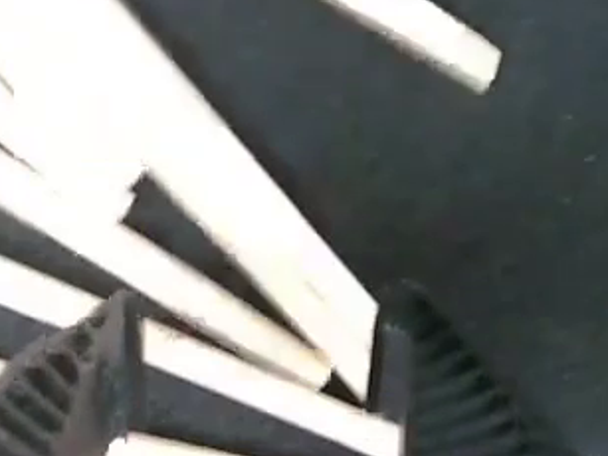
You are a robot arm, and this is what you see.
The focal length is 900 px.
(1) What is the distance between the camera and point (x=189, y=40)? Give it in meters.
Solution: Around 0.124 m.
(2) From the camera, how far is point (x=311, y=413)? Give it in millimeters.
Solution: Around 153 mm.
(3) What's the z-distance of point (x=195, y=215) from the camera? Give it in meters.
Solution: Around 0.135 m.
